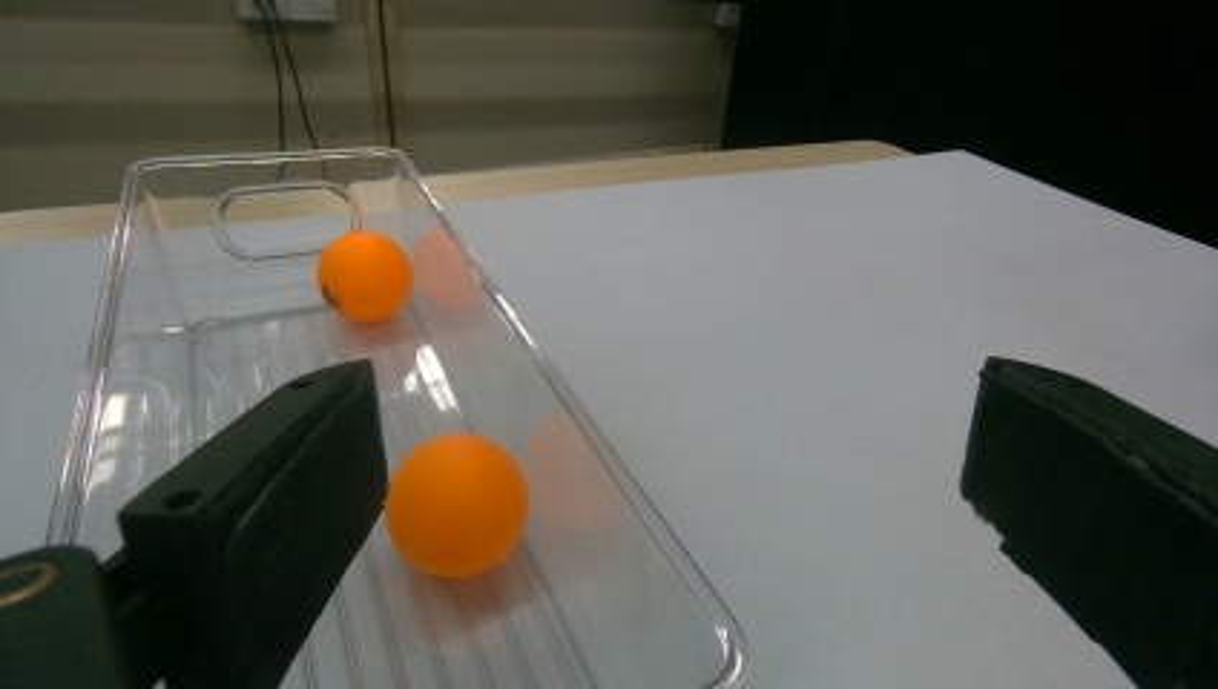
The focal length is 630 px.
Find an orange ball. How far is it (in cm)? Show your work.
Pixel: (458, 489)
Edges: (456, 434), (456, 575)
Size in pixels = 575 − 434 = 141 px
True size ≈ 3.9 cm
Depth = focal length × true size / size in pixels = 630 × 3.9 / 141 = 17.4 cm
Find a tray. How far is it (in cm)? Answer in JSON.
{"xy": [593, 612], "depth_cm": 18.4}
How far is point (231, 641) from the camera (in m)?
0.058
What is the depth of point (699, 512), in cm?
22.0
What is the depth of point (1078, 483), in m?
0.067
